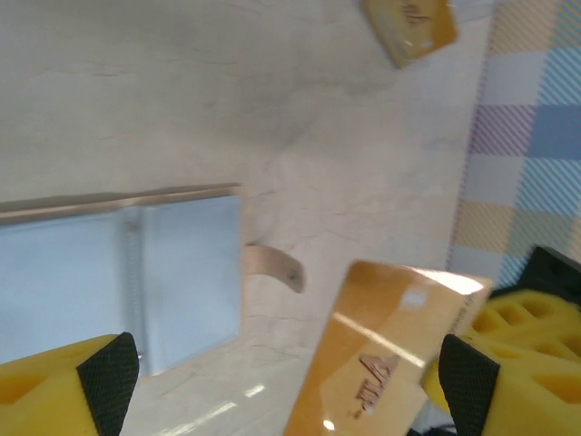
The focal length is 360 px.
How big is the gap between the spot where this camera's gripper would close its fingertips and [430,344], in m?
0.061

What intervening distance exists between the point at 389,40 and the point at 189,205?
0.243 m

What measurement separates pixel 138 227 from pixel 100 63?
7.6 centimetres

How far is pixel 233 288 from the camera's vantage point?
0.229m

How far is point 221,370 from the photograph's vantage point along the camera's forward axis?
0.812 ft

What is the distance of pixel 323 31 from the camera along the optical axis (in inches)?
10.28

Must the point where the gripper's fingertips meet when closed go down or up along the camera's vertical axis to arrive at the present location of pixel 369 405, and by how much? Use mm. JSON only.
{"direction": "down", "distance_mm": 35}

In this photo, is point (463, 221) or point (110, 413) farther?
point (463, 221)

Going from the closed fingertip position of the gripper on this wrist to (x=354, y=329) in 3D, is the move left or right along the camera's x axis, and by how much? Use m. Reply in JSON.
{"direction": "right", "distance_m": 0.022}

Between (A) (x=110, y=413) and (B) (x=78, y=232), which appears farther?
(B) (x=78, y=232)

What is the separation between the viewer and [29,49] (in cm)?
13.4

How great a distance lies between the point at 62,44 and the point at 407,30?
27.0 centimetres

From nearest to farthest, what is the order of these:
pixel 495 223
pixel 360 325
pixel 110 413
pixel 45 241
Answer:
pixel 110 413 → pixel 360 325 → pixel 45 241 → pixel 495 223

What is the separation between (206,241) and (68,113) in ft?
0.306

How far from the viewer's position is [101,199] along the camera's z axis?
0.165 m

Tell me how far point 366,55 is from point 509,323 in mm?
251

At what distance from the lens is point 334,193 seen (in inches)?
12.35

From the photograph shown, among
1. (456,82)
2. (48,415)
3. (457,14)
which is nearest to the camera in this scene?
(48,415)

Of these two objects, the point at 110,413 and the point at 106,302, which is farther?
the point at 106,302

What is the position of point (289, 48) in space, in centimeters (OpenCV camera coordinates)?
(0.3, -11.4, 23.8)

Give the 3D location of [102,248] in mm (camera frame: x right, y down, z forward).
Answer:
(-84, 13, 163)

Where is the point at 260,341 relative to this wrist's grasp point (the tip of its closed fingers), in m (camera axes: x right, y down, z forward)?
(-0.020, 0.059, 0.182)

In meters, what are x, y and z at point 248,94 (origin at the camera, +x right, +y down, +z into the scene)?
(-0.023, -0.077, 0.219)

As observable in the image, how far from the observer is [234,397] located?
0.264 m

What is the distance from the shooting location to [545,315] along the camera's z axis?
0.140 metres

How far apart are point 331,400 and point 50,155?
0.484ft

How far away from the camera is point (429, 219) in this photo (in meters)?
0.518
